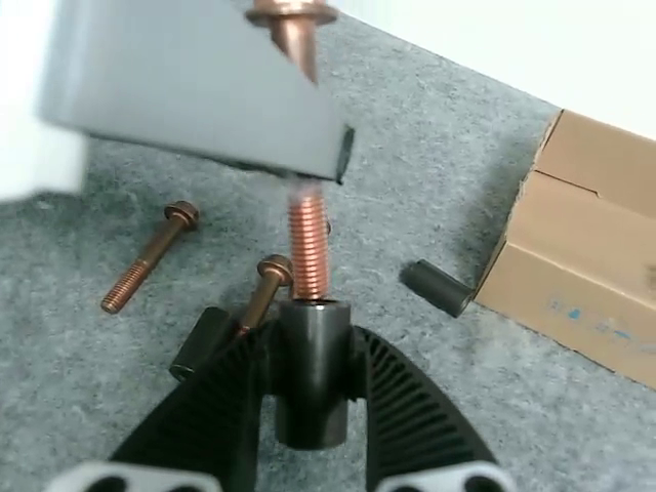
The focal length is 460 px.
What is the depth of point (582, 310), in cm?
22.6
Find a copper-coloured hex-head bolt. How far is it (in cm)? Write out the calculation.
Pixel: (180, 214)
Opposite edges: (100, 304), (192, 205)
Apparent size = √((192 - 100)² + (304 - 205)²) = 135 px
Real size ≈ 7.4 cm
Depth = focal length × real size / apparent size = 460 × 7.4 / 135 = 25.2 cm
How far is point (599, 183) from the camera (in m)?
0.33
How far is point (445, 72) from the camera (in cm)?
44.5
